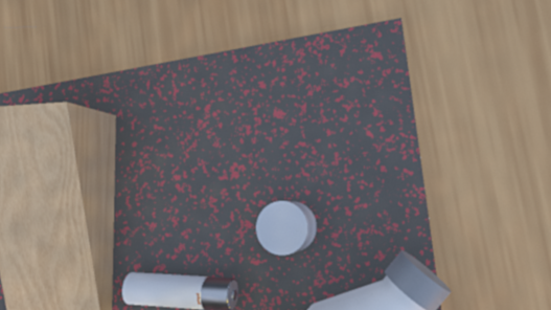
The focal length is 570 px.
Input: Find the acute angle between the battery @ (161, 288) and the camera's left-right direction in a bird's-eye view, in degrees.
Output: 2°
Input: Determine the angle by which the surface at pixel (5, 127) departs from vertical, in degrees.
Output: 73°
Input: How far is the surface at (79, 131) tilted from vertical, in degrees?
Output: 0°
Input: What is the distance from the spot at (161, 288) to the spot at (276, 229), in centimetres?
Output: 8 cm
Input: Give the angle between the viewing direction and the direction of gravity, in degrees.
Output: 17°
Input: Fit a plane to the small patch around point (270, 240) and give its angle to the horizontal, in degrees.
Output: 0°
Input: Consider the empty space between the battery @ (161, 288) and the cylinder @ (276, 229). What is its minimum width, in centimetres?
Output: 3 cm
